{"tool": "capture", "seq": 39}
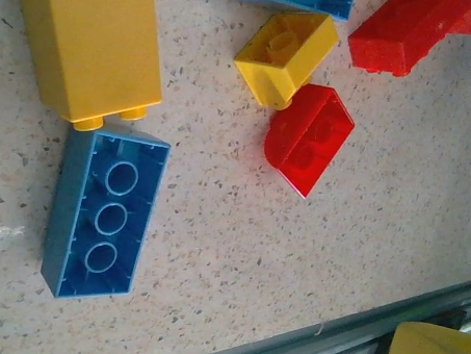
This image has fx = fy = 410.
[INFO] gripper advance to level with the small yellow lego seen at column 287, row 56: 11 centimetres
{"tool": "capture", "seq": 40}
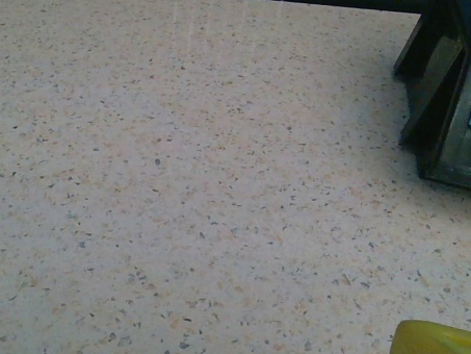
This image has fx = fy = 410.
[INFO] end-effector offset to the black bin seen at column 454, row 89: right by 14 centimetres, then up by 3 centimetres, then forward by 15 centimetres
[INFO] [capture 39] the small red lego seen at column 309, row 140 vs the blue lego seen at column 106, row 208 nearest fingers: the blue lego
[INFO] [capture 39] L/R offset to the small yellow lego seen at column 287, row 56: right by 4 centimetres
